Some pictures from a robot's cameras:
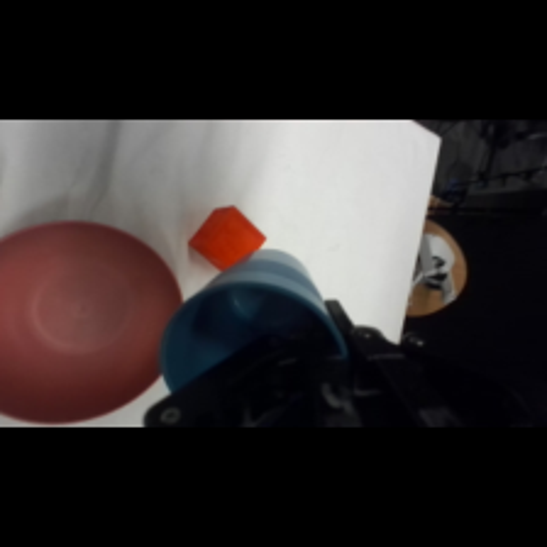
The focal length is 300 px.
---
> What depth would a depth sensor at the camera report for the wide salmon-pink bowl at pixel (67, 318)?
From the viewpoint of this photo, the wide salmon-pink bowl at pixel (67, 318) is 11.6 inches away.
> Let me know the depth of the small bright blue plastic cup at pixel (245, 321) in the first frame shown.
The camera is separated from the small bright blue plastic cup at pixel (245, 321) in the first frame shown by 7.4 inches.
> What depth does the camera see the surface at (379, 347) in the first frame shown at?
From where the picture was taken, the surface at (379, 347) in the first frame shown is about 4.2 inches away.
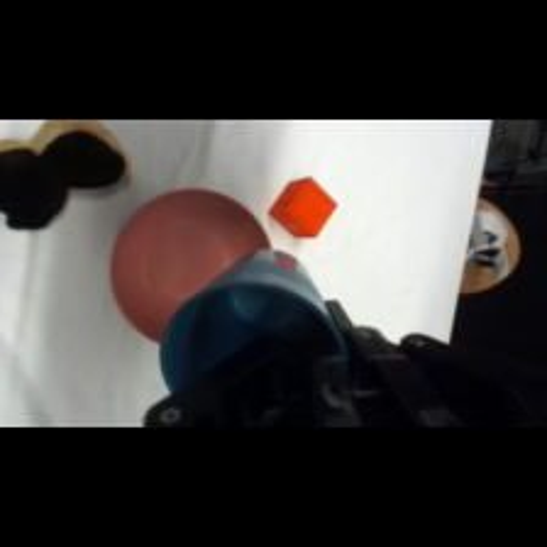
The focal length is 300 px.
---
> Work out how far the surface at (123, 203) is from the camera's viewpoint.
Judging by eye, the surface at (123, 203) is 13.1 inches from the camera.
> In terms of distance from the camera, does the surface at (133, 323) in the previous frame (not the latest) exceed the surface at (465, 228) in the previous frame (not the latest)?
no
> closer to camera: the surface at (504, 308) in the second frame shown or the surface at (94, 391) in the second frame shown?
Of the surface at (504, 308) in the second frame shown and the surface at (94, 391) in the second frame shown, the one in front from the camera's view is the surface at (94, 391) in the second frame shown.
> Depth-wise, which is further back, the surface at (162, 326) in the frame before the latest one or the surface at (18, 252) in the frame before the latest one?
Out of the surface at (162, 326) in the frame before the latest one and the surface at (18, 252) in the frame before the latest one, the one further from the camera is the surface at (162, 326) in the frame before the latest one.
